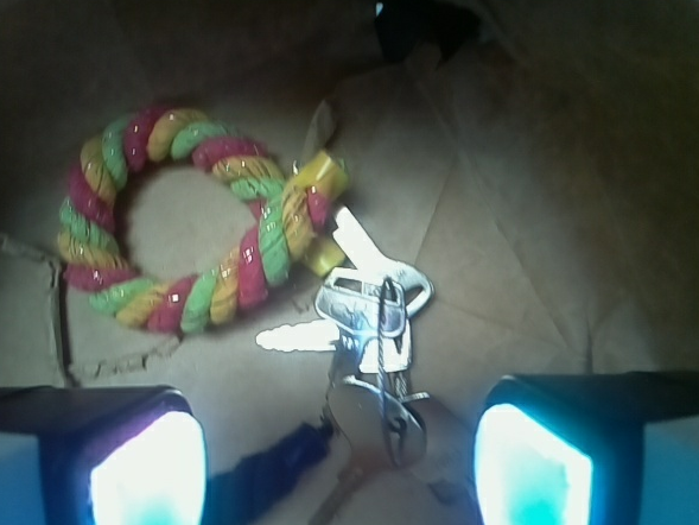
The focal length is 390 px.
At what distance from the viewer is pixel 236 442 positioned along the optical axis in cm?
12.3

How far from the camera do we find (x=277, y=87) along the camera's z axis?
0.467 feet

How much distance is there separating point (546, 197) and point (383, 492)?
0.351ft

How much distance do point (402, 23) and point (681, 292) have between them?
0.382 feet

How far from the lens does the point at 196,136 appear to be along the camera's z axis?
12.7 centimetres

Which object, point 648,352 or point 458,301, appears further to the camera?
point 458,301

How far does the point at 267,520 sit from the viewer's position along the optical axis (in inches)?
4.62

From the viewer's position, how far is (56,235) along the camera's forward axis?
0.436 ft

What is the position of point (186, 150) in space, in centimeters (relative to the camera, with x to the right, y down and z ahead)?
(-5.5, -3.8, 12.9)

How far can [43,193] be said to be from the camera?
0.133 m

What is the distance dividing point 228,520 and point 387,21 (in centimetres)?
17.5

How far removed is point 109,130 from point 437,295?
0.408 ft

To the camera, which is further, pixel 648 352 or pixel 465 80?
pixel 465 80

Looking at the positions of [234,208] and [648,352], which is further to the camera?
[234,208]

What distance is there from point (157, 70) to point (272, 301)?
90mm

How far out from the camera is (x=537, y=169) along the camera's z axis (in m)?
0.126

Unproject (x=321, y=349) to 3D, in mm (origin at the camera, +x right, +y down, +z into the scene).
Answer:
(-9, 29, 130)

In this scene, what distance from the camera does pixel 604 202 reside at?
0.112 metres

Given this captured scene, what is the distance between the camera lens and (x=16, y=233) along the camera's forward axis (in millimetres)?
131

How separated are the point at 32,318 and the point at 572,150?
18.7cm

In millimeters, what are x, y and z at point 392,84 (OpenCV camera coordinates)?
(15, -64, 142)
